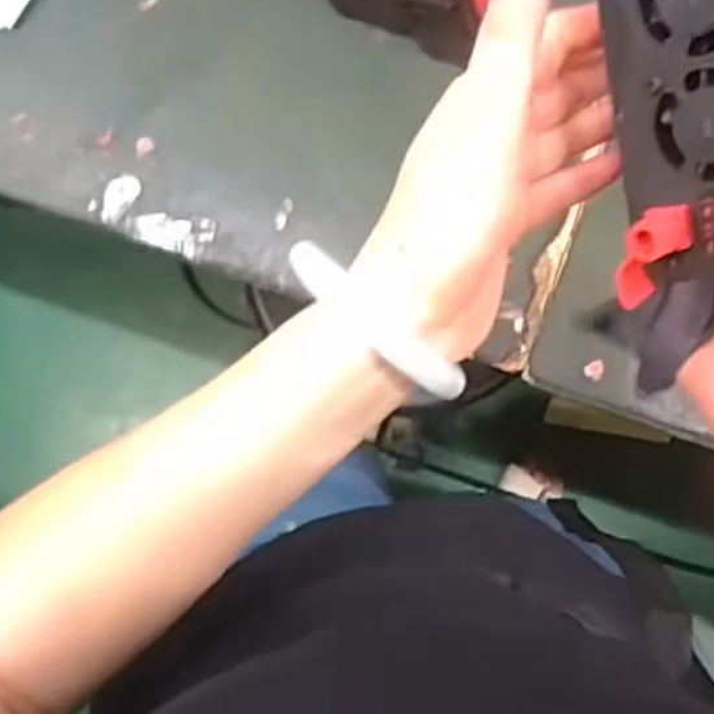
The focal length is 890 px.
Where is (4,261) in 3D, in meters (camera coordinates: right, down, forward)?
(-0.516, -0.143, 1.395)

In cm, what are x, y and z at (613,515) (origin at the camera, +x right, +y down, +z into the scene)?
(37.8, 23.0, 125.1)

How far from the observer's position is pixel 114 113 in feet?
2.15

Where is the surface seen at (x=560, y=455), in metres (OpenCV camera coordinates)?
(0.311, 0.148, 1.305)

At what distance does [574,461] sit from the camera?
4.275 ft

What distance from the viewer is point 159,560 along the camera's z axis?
31.5cm

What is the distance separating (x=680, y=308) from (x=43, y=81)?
1.617ft

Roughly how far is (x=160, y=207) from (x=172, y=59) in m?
0.11

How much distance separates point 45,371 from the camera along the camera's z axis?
4.846 feet

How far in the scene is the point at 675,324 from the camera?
36.9cm

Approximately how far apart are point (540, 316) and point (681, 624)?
10.29 inches

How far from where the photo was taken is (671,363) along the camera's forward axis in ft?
1.24

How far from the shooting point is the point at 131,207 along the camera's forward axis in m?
0.64

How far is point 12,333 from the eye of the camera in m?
1.43

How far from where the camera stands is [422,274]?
0.900 ft
